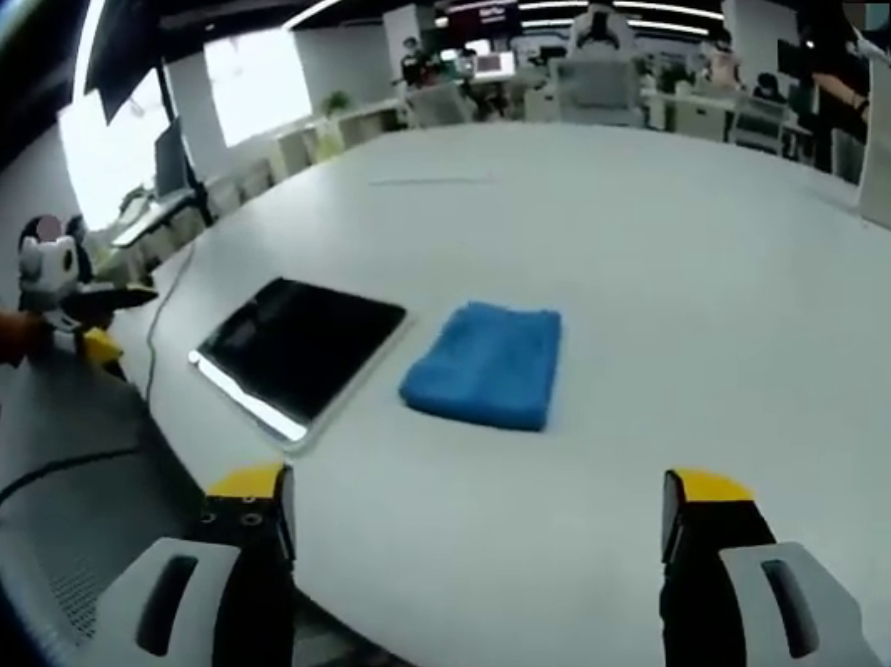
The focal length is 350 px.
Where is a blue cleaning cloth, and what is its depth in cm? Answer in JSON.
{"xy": [486, 372], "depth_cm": 22.9}
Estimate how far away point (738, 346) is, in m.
0.22
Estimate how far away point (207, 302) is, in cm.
41.1
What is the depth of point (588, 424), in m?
0.20
